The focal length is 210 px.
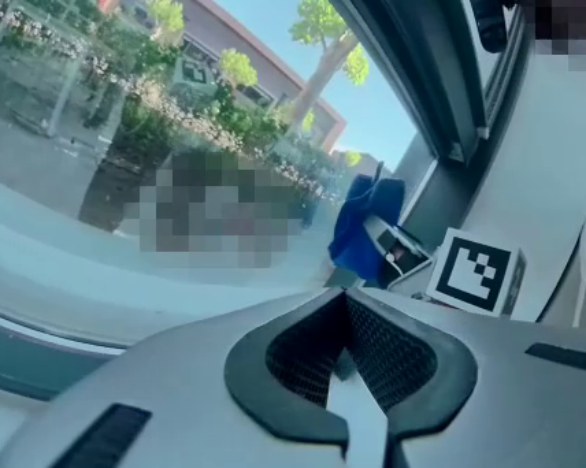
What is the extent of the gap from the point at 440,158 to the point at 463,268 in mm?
383

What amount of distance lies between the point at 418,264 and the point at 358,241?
9.4 cm

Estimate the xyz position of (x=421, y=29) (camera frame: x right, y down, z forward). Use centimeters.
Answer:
(12.8, -21.6, 12.4)

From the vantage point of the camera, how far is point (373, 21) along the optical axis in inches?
5.96

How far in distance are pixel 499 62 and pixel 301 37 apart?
510mm

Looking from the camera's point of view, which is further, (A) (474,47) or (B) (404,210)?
(B) (404,210)

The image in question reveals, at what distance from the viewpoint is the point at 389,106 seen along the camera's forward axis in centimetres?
28.9

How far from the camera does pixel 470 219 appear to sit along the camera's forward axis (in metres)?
0.352

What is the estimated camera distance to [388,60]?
0.202 metres

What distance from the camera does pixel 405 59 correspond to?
190 mm

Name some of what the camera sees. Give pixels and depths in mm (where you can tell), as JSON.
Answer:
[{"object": "blue cloth", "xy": [356, 226], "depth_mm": 264}, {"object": "window glass", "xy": [100, 112]}]

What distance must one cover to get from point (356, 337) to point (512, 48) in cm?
71.2

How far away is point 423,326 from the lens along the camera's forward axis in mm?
67

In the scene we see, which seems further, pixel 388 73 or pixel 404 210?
pixel 404 210

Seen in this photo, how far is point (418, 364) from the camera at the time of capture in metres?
0.061

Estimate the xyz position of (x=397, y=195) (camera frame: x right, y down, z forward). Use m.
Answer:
(0.133, -0.047, 0.239)

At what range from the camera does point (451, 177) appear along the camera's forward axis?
37.4cm

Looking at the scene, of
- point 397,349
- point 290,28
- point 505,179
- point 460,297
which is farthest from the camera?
point 505,179
